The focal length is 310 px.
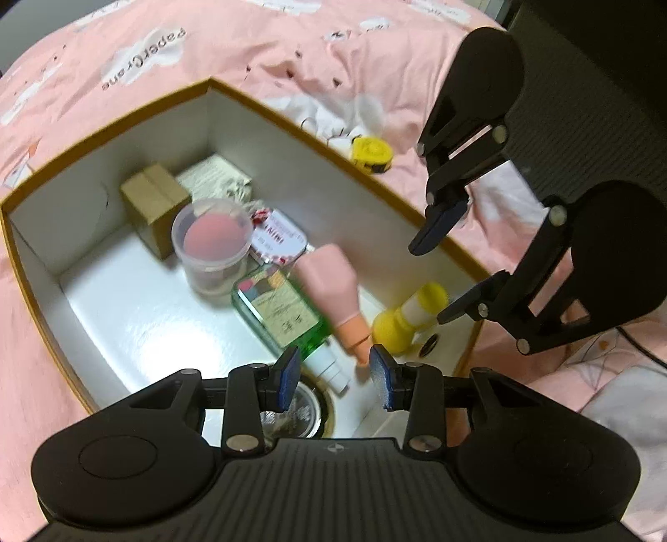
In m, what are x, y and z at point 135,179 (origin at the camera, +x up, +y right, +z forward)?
(0.083, -0.169, 0.216)

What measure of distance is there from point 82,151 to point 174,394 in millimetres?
211

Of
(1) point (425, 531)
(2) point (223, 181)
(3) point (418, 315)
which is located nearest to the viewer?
(1) point (425, 531)

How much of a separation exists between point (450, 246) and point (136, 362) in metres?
0.26

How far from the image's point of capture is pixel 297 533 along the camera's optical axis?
0.04 m

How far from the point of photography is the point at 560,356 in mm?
250

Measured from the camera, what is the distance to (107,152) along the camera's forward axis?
0.19 metres

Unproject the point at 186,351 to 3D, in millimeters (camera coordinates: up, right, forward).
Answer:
(-58, -116, 223)

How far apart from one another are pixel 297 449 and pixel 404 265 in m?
0.20

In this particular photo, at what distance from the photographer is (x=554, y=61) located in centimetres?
6.8

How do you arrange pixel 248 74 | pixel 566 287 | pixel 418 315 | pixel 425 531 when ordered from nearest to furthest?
pixel 425 531 → pixel 566 287 → pixel 418 315 → pixel 248 74

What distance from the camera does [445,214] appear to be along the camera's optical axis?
16.3 cm

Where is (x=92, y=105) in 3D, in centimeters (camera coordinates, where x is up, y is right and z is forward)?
(26.8, -37.5, 31.8)

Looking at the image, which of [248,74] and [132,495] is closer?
[132,495]

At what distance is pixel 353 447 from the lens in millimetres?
59

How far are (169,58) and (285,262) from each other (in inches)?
16.94

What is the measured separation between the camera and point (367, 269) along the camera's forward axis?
270 mm

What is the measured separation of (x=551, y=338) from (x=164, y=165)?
32.3 cm

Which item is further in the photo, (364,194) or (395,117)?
(395,117)

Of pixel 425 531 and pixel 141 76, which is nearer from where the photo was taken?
pixel 425 531

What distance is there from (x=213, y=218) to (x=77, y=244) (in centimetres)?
14.0

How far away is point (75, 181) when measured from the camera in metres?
0.17

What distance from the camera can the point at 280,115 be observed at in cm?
21.4
